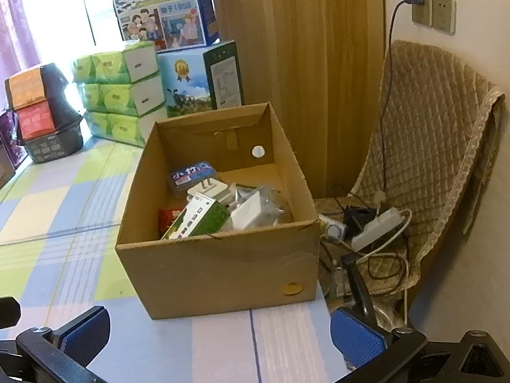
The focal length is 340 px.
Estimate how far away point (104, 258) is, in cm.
53.3
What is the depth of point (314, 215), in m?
0.341
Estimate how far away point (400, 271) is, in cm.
79.5
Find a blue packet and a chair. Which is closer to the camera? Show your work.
Blue packet: at (194, 177), depth ≈ 60.6 cm
Chair: at (429, 150), depth ≈ 67.6 cm
Depths: 60.6 < 67.6
Closer: blue packet
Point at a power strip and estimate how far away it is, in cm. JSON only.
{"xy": [377, 227], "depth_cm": 80.8}
